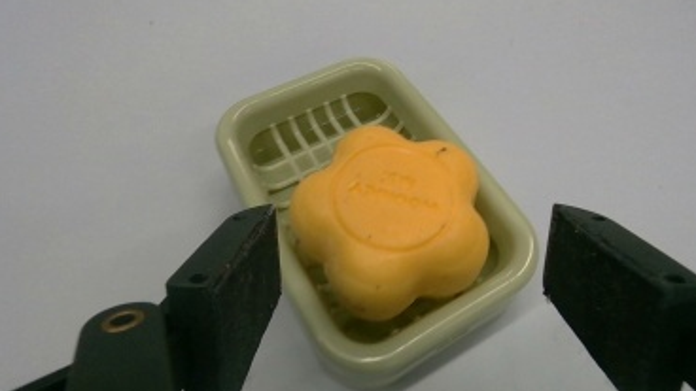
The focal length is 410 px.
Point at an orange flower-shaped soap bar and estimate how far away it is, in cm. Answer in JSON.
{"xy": [386, 221], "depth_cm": 12.4}
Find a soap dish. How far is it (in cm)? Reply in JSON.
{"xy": [284, 127], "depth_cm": 18.3}
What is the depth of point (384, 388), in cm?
14.7
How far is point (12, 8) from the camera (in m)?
0.250
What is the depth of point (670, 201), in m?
0.188
